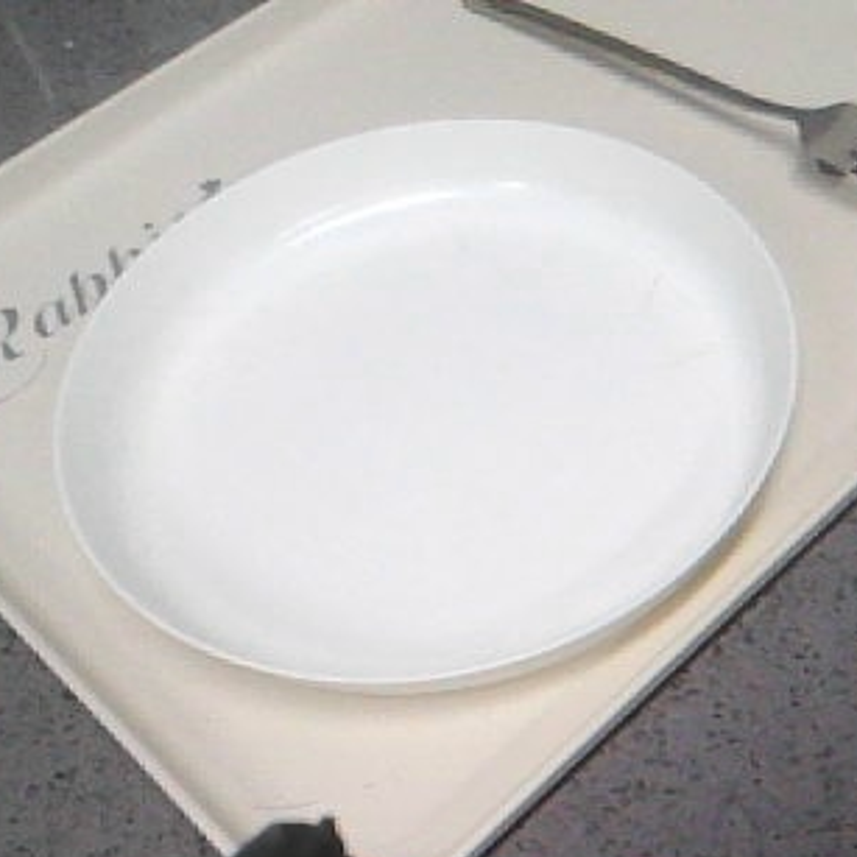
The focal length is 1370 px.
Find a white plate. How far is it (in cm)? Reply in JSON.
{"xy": [442, 392], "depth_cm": 35.9}
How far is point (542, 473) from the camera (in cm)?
34.1
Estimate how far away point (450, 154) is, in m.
0.39
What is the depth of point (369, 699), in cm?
31.3
